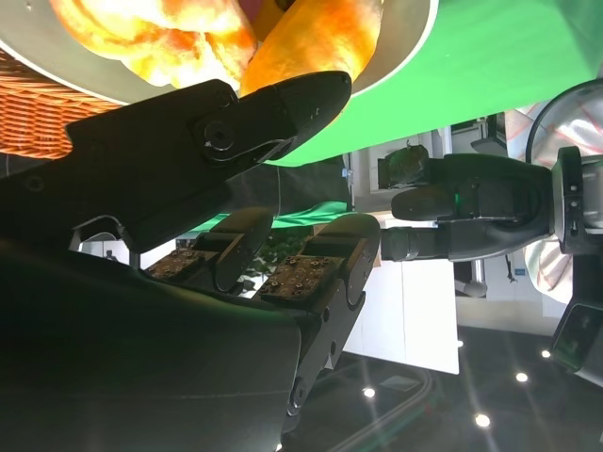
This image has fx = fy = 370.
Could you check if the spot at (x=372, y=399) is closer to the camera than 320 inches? Yes
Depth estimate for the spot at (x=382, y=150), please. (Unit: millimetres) That's 2265 millimetres.
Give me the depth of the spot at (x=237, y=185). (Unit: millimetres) Somewhere near 1052 millimetres.
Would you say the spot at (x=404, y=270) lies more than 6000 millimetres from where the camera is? No
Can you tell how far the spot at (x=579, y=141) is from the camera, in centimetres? 54.8 centimetres from the camera.
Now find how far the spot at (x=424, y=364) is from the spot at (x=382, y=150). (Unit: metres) The distance is about 1.413 metres.
